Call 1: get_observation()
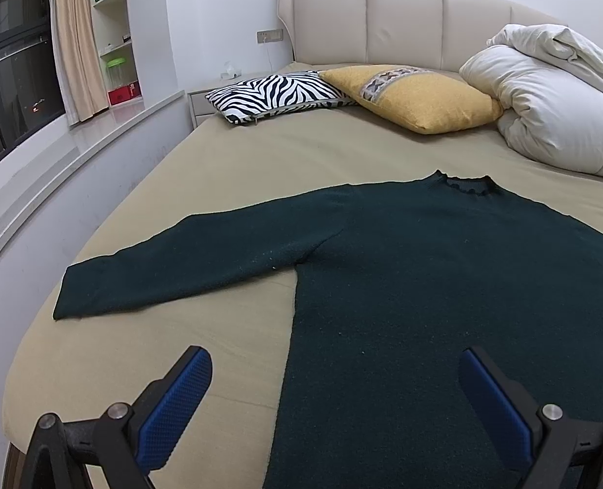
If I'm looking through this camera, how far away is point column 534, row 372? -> ~0.178 m
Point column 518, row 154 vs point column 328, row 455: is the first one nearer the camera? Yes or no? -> No
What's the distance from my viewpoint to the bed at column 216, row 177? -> ~0.494 m
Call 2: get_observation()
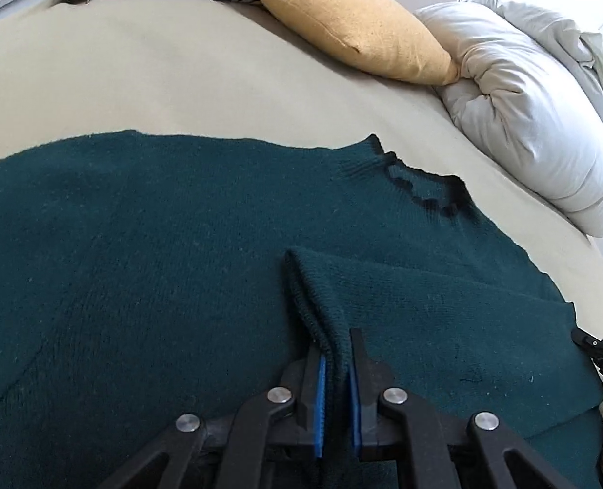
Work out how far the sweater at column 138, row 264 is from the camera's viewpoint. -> ~0.098 m
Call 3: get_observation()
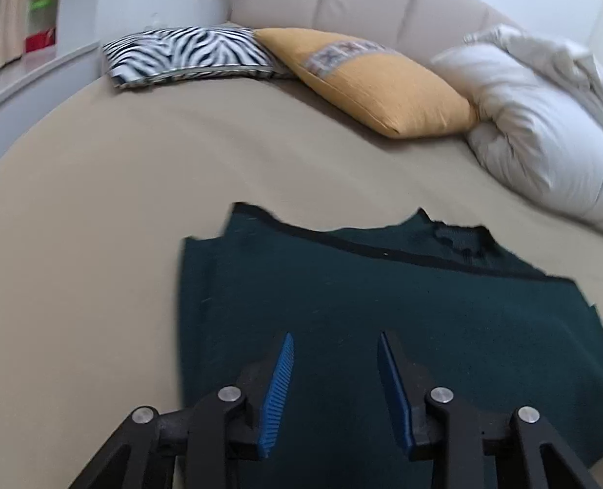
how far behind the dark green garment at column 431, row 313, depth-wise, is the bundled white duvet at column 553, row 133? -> ~0.150 m
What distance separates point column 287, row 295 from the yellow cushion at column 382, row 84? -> ~0.377 m
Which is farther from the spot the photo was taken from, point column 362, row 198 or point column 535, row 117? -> Point column 535, row 117
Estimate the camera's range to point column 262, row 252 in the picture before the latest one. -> ~0.125 m
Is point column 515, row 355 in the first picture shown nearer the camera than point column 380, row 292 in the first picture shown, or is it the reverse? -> Point column 515, row 355 in the first picture shown
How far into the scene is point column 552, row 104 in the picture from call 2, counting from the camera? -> ~0.294 m
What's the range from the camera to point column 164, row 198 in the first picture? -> ~0.463 m
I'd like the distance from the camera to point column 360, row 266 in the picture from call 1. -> ~0.303 m
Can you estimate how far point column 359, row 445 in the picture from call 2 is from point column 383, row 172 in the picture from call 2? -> ~0.177 m
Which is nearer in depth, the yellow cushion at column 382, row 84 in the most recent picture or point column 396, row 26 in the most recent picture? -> The yellow cushion at column 382, row 84 in the most recent picture
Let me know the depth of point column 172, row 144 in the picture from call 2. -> ~0.134 m
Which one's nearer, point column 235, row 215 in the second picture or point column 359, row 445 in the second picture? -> Point column 359, row 445 in the second picture
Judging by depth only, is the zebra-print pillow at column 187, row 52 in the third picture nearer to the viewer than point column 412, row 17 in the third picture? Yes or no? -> Yes
